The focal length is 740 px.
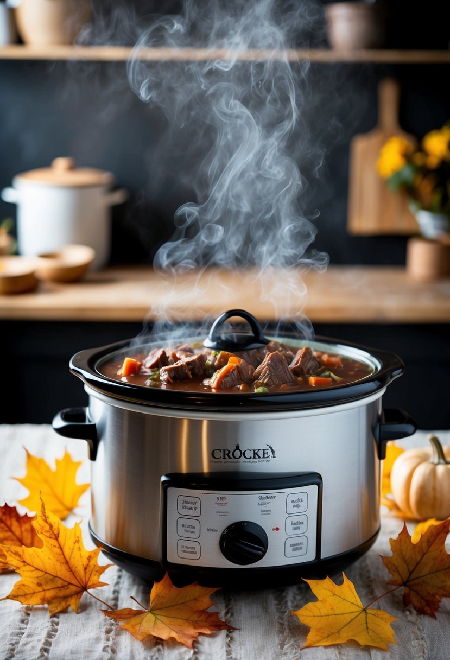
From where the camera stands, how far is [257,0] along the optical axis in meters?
2.91

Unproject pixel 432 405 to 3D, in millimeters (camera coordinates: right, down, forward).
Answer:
(762, 278, 2734)

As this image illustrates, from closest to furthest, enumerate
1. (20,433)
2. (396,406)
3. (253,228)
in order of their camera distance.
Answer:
(20,433), (396,406), (253,228)

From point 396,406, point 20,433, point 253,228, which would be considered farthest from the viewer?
point 253,228

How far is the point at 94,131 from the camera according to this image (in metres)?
3.22

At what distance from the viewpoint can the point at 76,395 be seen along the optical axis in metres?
2.74

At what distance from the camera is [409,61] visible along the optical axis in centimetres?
283

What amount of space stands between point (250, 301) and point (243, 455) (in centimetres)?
176

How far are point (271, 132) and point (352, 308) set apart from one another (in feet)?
3.36

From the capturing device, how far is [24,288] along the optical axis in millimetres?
2652

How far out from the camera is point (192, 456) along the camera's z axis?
2.89 feet

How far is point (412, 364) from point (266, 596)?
6.06ft

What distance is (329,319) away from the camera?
8.37 feet

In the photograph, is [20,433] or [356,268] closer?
[20,433]

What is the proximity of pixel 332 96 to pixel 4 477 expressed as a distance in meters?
2.39

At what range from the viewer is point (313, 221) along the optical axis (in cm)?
330

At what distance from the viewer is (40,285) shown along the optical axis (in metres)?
2.83

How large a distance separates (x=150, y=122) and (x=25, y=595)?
8.53 ft

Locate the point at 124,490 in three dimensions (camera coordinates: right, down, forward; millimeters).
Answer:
(-127, 202, 938)

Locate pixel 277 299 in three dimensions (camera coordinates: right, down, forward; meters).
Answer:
(0.21, -0.12, 2.94)

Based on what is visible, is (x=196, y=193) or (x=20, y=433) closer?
(x=20, y=433)

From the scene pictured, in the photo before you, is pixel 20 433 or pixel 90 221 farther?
pixel 90 221

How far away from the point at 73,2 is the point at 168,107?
0.54 meters
